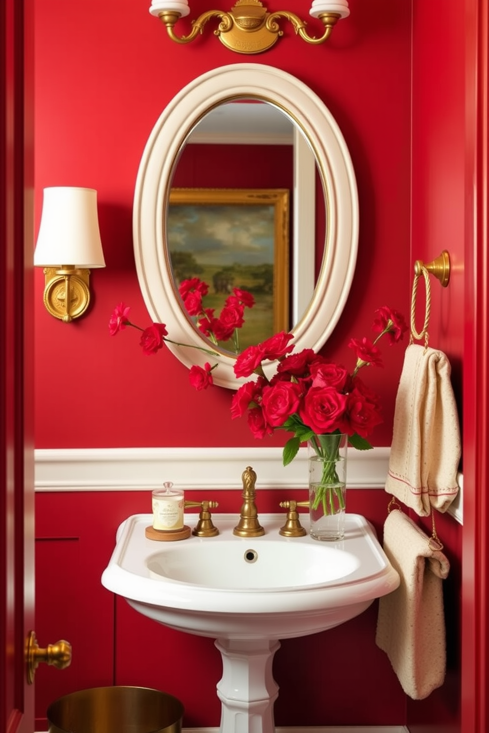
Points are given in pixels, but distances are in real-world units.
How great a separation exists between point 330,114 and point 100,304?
2.51ft

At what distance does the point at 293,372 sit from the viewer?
202 centimetres

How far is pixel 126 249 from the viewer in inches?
87.2

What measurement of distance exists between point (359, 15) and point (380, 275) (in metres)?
0.67

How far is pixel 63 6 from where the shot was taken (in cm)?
220

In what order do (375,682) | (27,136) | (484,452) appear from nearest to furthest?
(27,136) → (484,452) → (375,682)

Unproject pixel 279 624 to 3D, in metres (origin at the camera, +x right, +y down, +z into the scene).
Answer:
(0.07, 0.51, 1.72)

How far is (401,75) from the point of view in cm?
224

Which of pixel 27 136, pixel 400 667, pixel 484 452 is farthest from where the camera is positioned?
pixel 400 667

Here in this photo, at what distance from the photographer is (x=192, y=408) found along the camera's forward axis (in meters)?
2.24

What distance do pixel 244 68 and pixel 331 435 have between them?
96 centimetres

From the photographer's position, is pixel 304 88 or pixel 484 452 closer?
pixel 484 452

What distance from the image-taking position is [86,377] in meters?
2.23

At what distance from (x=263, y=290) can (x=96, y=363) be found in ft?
1.55

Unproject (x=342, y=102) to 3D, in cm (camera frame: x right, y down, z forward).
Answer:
(25, -69, 223)

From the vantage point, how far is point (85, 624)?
223cm

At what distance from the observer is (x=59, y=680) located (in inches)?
87.7

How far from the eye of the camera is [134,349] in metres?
2.23

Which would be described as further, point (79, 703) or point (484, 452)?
point (79, 703)

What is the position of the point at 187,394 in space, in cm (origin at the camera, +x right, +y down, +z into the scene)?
(-15, 7, 224)

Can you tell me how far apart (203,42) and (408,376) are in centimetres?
100

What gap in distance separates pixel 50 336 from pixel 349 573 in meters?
0.97

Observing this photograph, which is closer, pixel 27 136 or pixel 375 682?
pixel 27 136
